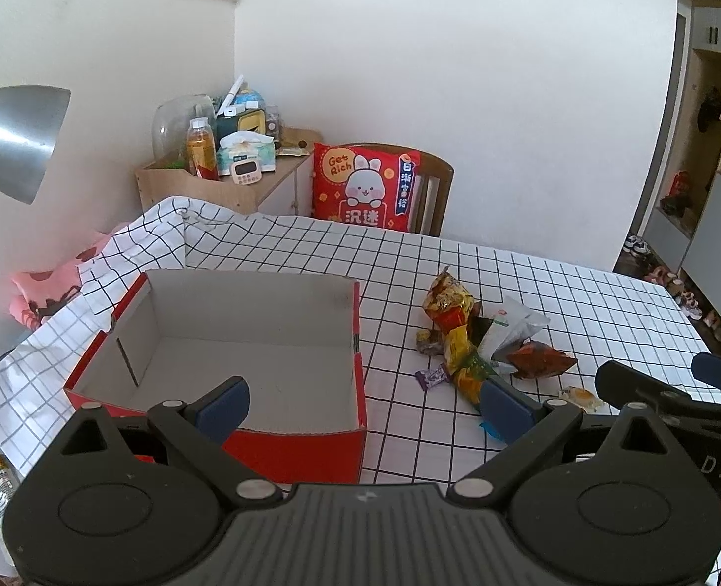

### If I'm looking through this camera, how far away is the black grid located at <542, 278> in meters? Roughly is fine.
roughly 0.66 m

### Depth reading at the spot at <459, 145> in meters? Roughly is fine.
roughly 1.19 m

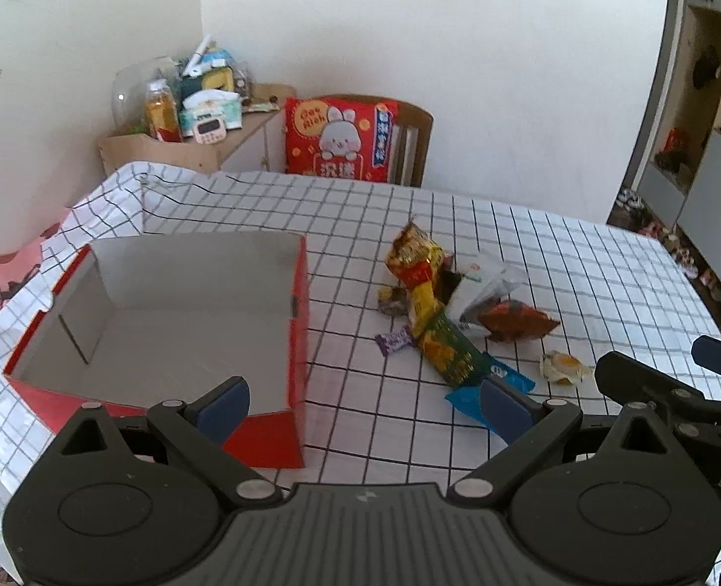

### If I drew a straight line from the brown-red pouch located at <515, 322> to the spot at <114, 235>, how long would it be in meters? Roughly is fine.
roughly 0.61 m

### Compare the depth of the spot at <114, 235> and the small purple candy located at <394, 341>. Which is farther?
the spot at <114, 235>

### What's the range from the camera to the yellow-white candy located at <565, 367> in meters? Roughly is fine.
roughly 0.35 m

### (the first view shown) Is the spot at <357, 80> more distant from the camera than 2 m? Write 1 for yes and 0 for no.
0

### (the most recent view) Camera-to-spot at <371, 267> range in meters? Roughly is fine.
roughly 0.51 m

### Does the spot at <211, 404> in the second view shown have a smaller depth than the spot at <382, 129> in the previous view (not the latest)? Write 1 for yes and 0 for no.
1

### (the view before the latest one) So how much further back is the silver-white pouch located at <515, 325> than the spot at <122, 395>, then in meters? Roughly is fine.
roughly 0.10 m

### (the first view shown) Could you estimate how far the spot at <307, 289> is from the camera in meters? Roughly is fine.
roughly 0.44 m

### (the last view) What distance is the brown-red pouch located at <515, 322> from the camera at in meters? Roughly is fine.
roughly 0.37 m

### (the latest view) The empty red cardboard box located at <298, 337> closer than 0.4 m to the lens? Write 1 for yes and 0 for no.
1

